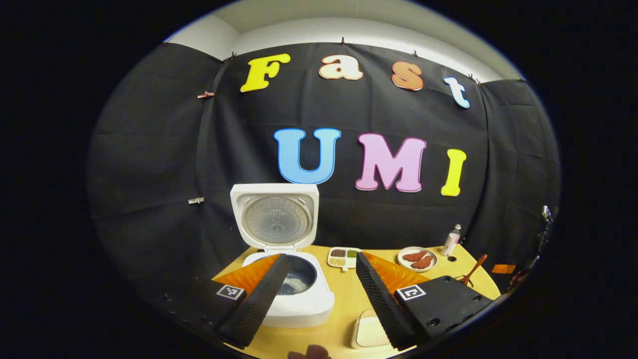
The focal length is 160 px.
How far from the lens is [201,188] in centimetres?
75.6

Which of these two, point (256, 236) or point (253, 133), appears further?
point (253, 133)

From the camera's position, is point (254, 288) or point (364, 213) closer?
point (254, 288)

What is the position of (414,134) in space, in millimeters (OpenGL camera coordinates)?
(457, 260, -638)

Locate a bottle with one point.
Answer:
(452, 240)

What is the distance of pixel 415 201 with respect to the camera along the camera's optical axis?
0.684 meters

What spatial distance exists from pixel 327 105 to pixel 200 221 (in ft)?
3.381

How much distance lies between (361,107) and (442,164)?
0.524m

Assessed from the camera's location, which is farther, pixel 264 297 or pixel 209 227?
pixel 209 227

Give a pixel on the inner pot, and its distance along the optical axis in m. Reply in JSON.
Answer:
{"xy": [297, 278], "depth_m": 0.444}

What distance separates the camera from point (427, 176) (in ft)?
2.159

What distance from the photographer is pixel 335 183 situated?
0.751m

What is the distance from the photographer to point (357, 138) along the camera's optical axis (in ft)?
2.296

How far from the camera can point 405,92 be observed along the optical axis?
1.978 ft

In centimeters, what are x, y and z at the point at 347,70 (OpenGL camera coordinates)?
(14.6, 66.9, -63.7)

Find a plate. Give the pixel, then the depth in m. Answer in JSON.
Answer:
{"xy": [417, 260], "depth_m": 0.543}

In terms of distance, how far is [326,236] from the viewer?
787 millimetres

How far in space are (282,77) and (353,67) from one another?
0.392 metres

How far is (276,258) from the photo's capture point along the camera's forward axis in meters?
0.127
